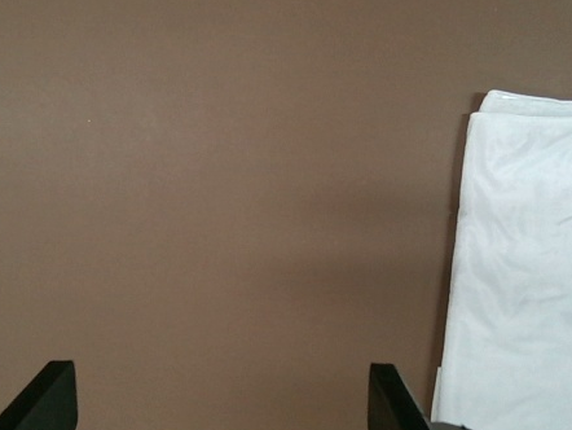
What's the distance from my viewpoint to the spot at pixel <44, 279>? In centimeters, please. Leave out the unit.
58.9

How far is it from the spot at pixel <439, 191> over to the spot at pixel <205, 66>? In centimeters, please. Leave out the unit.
31.1

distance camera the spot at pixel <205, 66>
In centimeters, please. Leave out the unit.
57.6

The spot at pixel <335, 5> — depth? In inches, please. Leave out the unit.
22.7

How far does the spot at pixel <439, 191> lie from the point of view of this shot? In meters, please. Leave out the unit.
0.604

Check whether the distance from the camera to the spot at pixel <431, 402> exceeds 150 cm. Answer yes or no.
No

